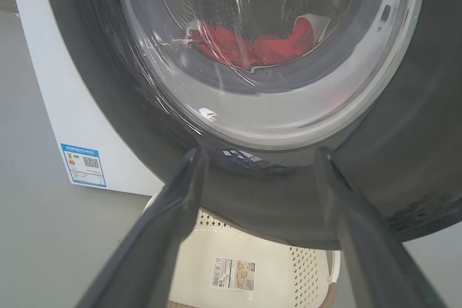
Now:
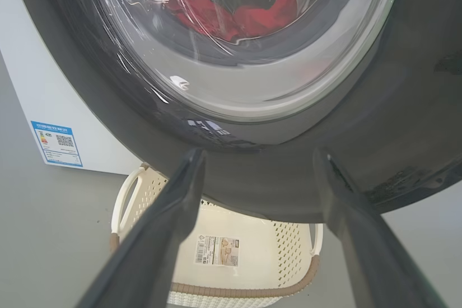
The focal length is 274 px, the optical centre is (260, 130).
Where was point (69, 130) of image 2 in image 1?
[96, 153]
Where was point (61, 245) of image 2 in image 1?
[84, 264]
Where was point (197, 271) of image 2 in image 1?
[212, 294]
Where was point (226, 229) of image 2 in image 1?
[242, 252]
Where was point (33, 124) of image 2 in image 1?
[63, 146]
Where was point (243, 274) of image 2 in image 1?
[258, 298]
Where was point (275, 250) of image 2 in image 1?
[291, 275]
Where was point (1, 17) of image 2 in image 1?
[41, 49]
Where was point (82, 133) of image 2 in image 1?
[108, 157]
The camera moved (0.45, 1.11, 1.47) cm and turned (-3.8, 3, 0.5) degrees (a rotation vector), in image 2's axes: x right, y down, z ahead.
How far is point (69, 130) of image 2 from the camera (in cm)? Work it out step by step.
In image 1: (96, 153)
Lens distortion: small
Corrected for the turn = (96, 153) rotated by (3.8, -3, -0.5) degrees = (77, 137)
Shift in x = 77 - 69 = 8 px, too small to triangulate
Depth by eye ~ 45.7 cm
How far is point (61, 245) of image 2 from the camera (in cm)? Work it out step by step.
In image 1: (84, 264)
Lens distortion: too large to triangulate
Depth by eye ~ 44.5 cm
